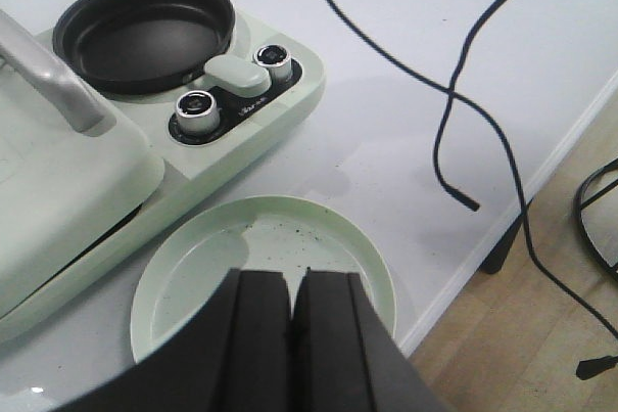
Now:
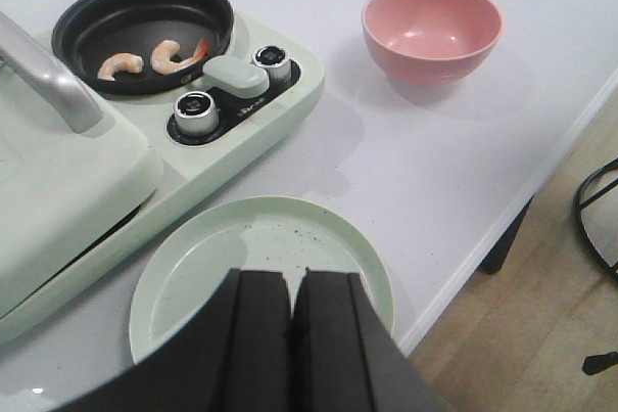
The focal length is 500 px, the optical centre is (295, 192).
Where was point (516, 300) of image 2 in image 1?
[516, 300]
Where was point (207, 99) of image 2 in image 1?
[209, 98]
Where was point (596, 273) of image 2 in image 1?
[596, 273]
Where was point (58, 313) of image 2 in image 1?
[59, 312]
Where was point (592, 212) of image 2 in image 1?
[593, 212]
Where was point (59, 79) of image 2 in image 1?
[61, 78]
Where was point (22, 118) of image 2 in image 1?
[23, 117]
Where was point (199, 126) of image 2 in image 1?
[200, 125]
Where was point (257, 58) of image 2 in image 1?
[259, 57]
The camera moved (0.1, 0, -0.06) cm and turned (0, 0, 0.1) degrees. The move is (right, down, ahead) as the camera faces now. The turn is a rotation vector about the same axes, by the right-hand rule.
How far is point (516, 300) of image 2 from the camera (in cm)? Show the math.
Match in image 1: (516, 300)
Lens distortion: small
With the camera's turn undone = (516, 300) rotated by (0, 0, -0.1) degrees = (516, 300)
Shift in x = 516 - 516 = 0 px, too small to triangulate
Depth ≈ 120.6 cm
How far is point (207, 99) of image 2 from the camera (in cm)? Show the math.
Match in image 1: (209, 98)
Lens distortion: small
With the camera's turn undone = (209, 98) rotated by (0, 0, -0.1) degrees = (209, 98)
Shift in x = 209 - 207 = 2 px, too small to triangulate
Depth ≈ 40.0 cm
